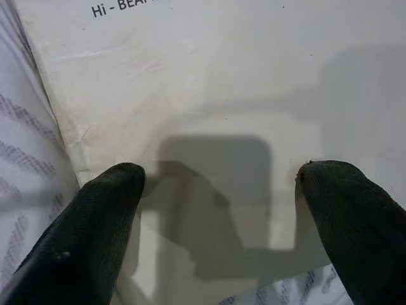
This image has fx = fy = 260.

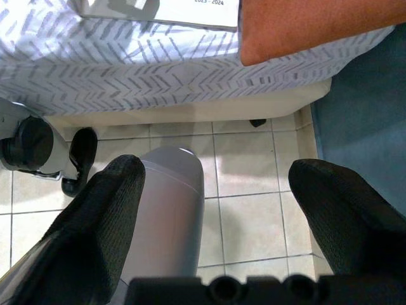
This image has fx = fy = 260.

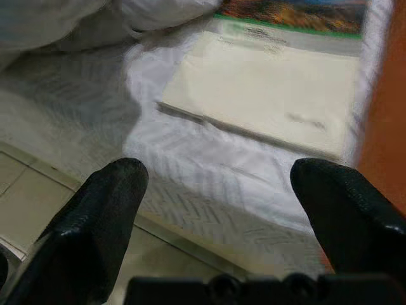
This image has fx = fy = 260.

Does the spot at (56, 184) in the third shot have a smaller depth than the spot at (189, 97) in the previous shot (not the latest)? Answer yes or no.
no
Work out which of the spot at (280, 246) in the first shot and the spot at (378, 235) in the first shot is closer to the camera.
the spot at (378, 235) in the first shot
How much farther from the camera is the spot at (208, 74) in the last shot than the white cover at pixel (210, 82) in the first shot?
22.7 cm
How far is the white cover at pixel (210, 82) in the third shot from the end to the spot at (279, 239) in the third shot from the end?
about 7.2 cm
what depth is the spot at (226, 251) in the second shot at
about 75.5 cm
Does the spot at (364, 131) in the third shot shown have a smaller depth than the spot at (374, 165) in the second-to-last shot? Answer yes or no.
yes
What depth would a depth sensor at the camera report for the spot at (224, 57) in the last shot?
about 34.9 cm
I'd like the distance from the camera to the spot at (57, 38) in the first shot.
about 10.2 cm
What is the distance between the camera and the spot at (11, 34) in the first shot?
about 10.2 cm
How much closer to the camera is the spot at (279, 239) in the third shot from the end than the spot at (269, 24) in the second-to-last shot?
16.7 cm
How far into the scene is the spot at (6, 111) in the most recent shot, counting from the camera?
about 39.6 cm
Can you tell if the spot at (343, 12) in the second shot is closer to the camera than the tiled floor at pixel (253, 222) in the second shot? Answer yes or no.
yes
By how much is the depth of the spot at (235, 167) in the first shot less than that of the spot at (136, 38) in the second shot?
21.3 cm
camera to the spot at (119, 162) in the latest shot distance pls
about 9.2 cm
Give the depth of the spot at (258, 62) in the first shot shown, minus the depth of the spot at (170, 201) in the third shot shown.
-25.1 cm
